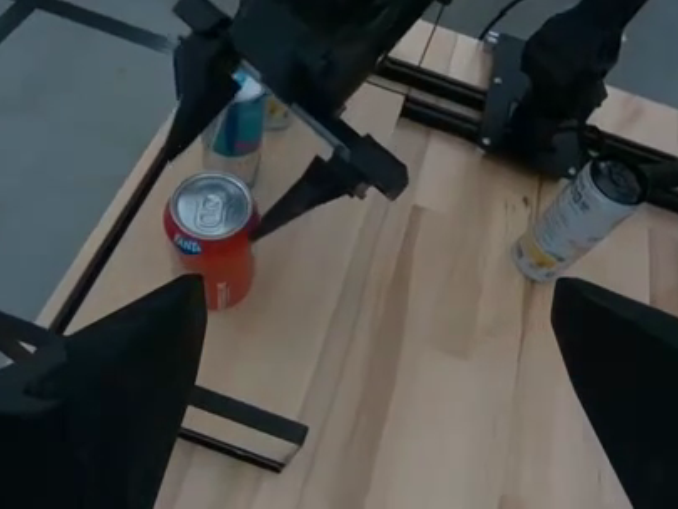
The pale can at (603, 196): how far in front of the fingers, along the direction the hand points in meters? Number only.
0.33
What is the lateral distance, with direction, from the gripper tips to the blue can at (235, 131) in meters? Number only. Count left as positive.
+0.10
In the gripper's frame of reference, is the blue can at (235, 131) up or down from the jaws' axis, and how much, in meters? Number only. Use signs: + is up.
-0.03
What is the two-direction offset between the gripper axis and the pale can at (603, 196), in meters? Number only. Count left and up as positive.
(-0.20, -0.08)
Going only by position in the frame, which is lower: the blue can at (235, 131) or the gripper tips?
the gripper tips
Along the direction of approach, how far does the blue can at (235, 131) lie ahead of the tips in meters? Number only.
0.33
